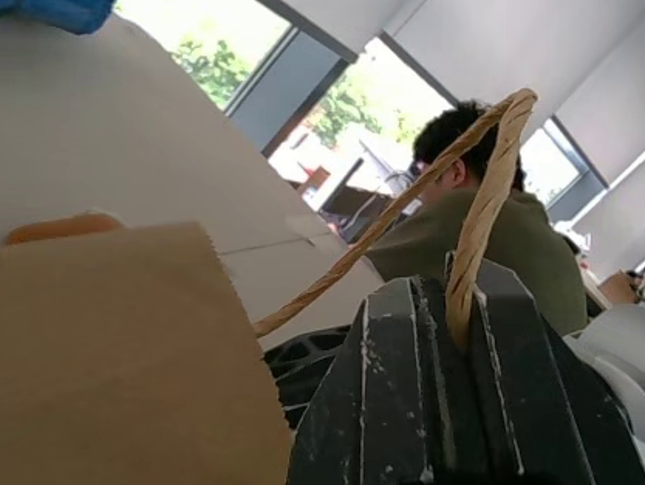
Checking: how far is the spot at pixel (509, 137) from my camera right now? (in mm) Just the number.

90

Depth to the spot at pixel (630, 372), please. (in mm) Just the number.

224

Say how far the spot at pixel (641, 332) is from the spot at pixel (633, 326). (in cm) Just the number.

0.5

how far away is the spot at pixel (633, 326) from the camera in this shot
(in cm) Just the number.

24.3

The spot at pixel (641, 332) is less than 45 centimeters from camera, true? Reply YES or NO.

YES.

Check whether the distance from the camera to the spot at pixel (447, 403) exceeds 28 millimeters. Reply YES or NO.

YES.

